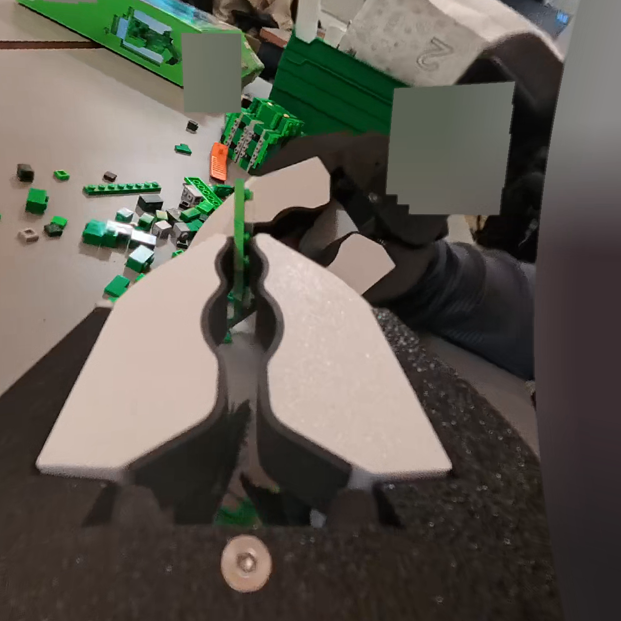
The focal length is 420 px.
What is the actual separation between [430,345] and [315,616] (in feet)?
1.05

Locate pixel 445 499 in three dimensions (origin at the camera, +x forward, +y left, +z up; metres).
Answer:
(0.067, -0.018, -0.026)

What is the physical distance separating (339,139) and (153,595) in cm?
22.5

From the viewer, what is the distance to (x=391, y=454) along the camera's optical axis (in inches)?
2.80

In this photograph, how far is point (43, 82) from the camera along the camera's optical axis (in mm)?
358

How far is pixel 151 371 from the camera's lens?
0.08 meters

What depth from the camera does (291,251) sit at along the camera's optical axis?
0.380 feet

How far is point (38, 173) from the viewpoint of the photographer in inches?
10.13

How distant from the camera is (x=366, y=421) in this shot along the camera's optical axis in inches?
2.97

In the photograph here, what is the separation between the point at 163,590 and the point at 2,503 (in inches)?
1.07

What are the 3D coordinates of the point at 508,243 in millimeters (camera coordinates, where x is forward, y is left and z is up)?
(1664, -697, 258)

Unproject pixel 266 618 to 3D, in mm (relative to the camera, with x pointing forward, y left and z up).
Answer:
(49, 5, -32)

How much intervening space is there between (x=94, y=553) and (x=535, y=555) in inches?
2.18

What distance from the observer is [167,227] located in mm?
275

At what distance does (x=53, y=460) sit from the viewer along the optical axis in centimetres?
6.1

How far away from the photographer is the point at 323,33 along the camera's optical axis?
0.54 m
